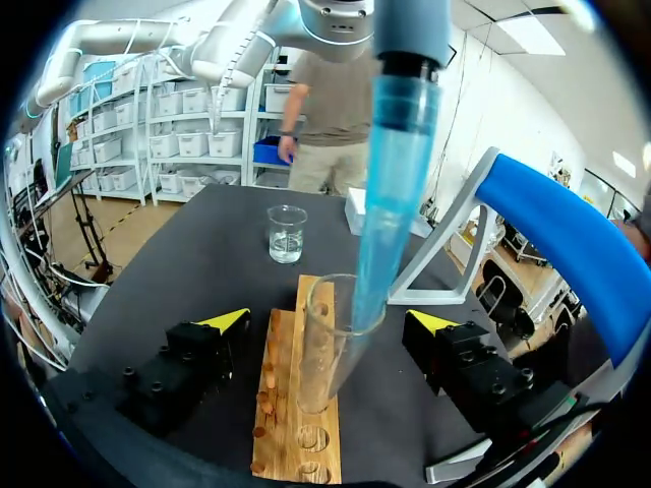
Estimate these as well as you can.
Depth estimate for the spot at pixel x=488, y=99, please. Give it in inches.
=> 66.2 inches
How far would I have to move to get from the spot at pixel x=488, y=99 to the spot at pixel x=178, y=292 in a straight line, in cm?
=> 319.1 centimetres
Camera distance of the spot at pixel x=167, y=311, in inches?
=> 8.9 inches
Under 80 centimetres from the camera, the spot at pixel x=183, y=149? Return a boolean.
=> false
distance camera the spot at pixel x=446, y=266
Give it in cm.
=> 43.8 centimetres
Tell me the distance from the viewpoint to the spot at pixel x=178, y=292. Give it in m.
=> 0.261 metres
